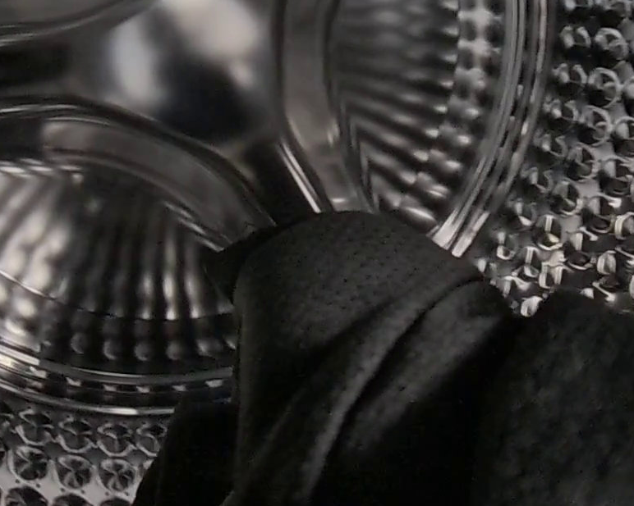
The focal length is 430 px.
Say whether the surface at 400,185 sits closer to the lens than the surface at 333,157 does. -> Nope
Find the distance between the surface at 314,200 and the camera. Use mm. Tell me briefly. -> Relative to the camera, the surface at 314,200 sits at a depth of 256 millimeters.
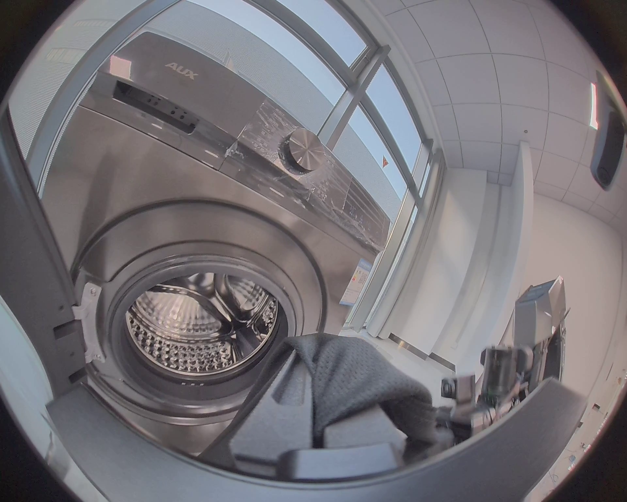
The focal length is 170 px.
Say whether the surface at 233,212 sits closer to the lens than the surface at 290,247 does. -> Yep
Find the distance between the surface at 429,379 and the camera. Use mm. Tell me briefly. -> Relative to the camera, the surface at 429,379 sits at a depth of 1347 millimeters.
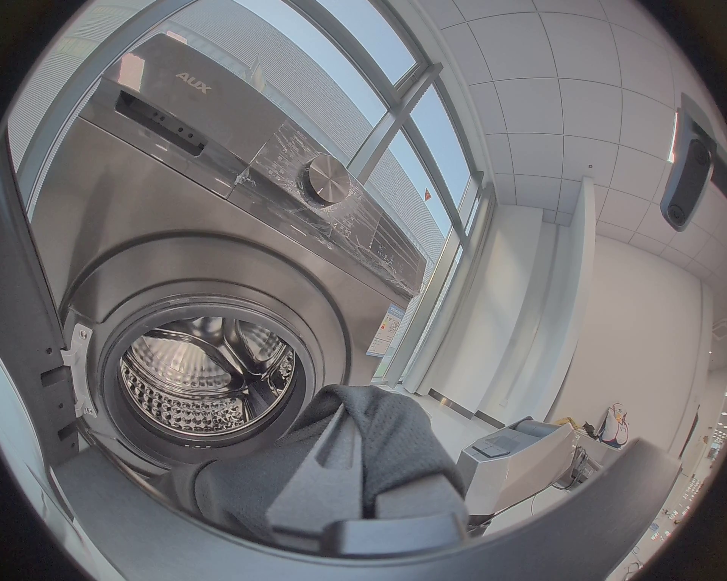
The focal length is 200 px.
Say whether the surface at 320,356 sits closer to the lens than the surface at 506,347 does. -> Yep
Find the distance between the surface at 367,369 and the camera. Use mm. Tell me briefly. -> Relative to the camera, the surface at 367,369 sits at a depth of 396 millimeters.
